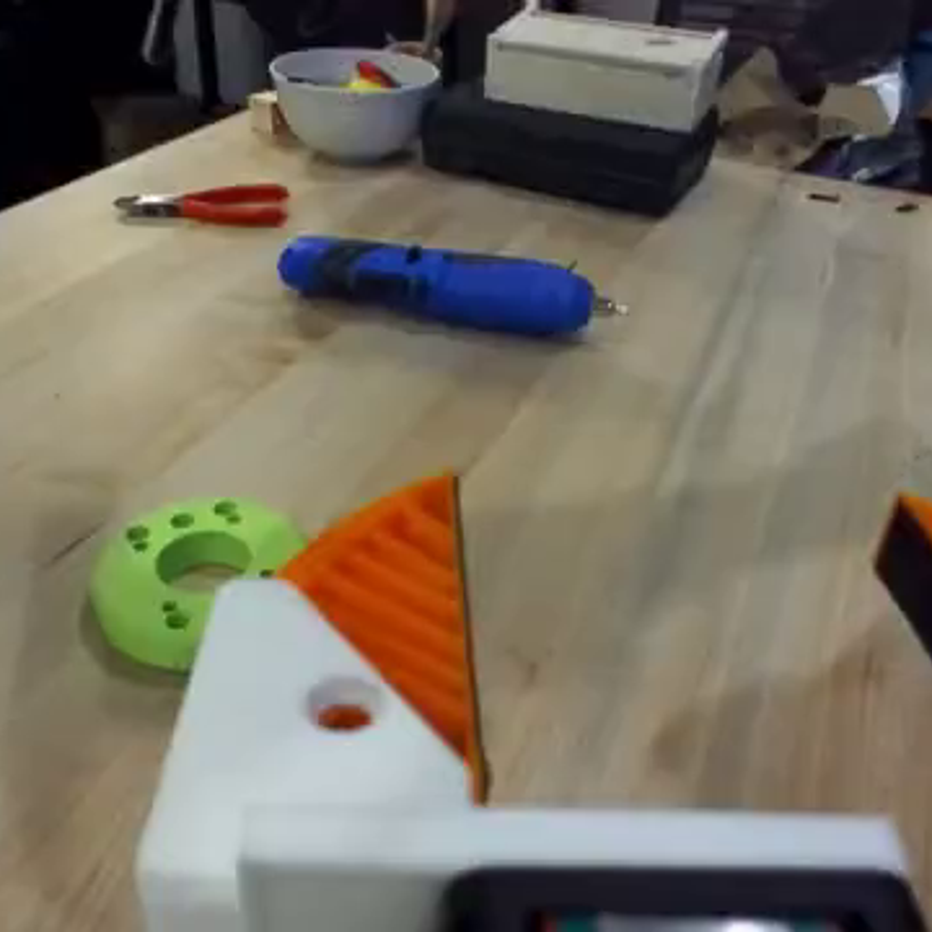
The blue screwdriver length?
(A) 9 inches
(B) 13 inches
A
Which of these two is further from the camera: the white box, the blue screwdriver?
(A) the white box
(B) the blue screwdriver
A
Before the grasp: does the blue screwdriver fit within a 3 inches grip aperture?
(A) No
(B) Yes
B
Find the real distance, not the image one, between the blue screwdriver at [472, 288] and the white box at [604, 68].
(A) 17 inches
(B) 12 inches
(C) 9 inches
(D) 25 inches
B
